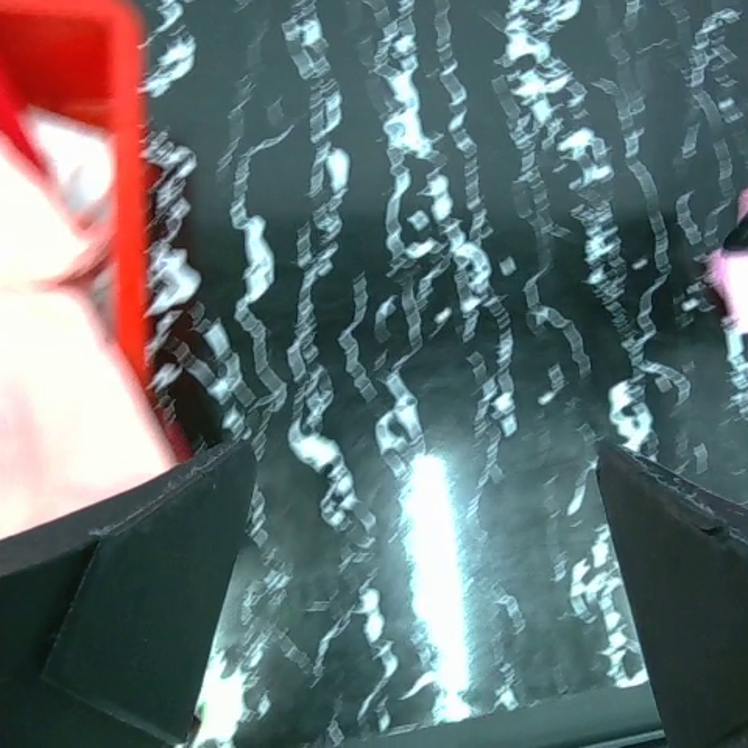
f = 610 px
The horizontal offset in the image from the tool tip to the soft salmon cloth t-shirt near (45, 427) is 18 cm left.
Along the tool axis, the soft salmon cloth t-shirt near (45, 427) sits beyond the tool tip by 8 cm.
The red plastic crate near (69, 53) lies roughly 34 cm from the fingertips.
